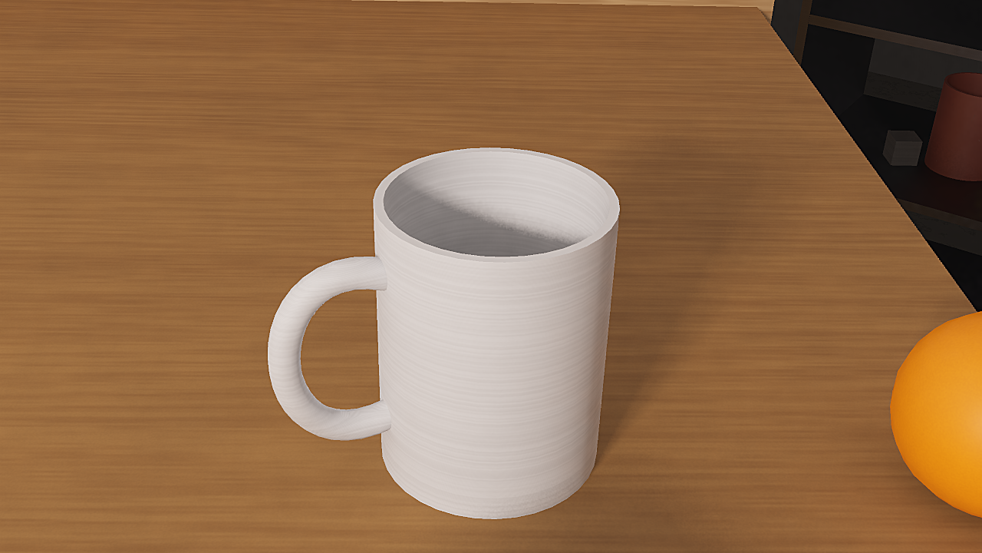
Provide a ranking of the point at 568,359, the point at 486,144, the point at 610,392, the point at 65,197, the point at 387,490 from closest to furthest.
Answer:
the point at 568,359, the point at 387,490, the point at 610,392, the point at 65,197, the point at 486,144

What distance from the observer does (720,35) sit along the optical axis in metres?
0.768

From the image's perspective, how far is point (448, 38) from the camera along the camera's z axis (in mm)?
751

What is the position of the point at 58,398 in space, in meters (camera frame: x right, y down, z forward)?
(-0.159, 0.045, 0.408)

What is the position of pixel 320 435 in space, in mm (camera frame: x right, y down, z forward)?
(-54, 51, 356)

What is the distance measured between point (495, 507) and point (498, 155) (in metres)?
0.115

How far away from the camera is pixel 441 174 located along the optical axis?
1.217ft

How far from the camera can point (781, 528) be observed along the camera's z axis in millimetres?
360

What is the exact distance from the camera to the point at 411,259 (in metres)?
0.320

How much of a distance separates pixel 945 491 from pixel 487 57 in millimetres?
450

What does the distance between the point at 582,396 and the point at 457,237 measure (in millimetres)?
74

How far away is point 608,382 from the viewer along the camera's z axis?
425mm

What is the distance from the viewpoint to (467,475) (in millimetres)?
352

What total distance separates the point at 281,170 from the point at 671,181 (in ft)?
0.660

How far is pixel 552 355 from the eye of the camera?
0.332 meters

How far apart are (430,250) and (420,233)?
6.2cm

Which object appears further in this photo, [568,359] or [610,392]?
[610,392]

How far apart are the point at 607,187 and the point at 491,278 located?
0.061 metres

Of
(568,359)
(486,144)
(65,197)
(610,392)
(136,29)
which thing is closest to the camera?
(568,359)

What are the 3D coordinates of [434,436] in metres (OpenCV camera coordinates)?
(-0.018, 0.050, 0.348)

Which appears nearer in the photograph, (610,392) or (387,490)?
(387,490)

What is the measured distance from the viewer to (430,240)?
0.381 metres
